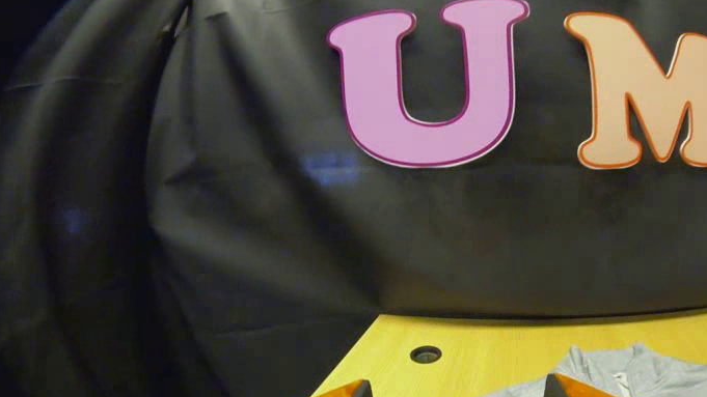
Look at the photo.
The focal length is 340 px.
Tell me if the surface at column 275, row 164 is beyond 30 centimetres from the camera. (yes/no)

yes

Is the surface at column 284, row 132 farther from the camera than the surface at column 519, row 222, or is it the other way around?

I'd go with the surface at column 284, row 132.

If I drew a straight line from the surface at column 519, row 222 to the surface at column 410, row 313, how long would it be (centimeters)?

approx 29.0 centimetres

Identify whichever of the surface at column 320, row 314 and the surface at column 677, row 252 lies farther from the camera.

The surface at column 320, row 314, it's more distant.

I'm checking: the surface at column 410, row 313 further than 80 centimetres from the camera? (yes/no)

no

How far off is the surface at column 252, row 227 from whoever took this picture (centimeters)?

Roughly 57.1 centimetres.

